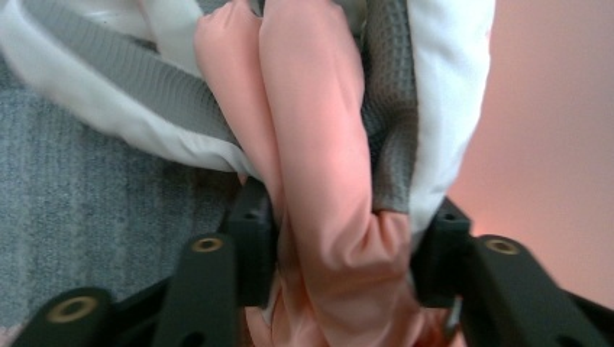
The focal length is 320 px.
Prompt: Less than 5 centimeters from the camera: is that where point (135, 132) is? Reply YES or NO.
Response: NO

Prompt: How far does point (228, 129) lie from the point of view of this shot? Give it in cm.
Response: About 8.7 centimeters

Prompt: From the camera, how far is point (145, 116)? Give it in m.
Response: About 0.079 meters

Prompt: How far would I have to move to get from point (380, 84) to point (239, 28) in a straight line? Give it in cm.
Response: About 3.7 centimeters

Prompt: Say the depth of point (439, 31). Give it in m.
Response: About 0.065 meters

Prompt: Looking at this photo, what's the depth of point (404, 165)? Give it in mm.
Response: About 74 millimeters

